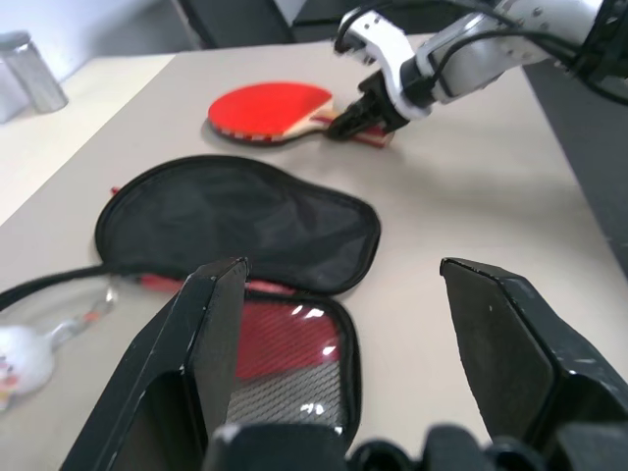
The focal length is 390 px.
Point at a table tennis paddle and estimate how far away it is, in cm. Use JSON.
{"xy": [269, 112], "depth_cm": 49.5}
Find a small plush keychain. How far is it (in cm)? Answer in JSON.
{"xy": [26, 350], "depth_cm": 28.3}
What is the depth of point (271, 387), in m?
0.246
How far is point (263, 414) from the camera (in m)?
0.236
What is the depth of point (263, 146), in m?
0.460
